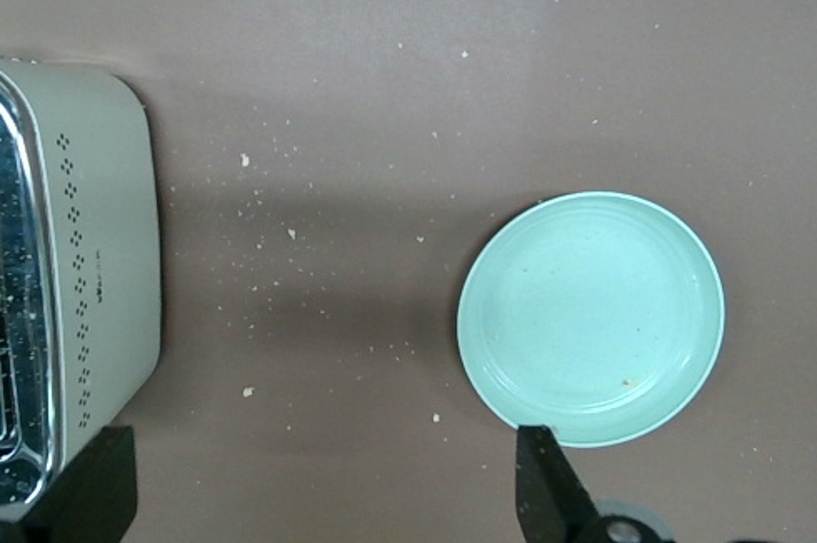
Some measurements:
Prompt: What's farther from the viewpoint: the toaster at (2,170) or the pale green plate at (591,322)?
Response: The pale green plate.

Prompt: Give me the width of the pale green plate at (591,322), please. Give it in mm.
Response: 198 millimeters.

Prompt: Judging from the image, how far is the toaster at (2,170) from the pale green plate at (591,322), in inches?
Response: 16.2 inches.

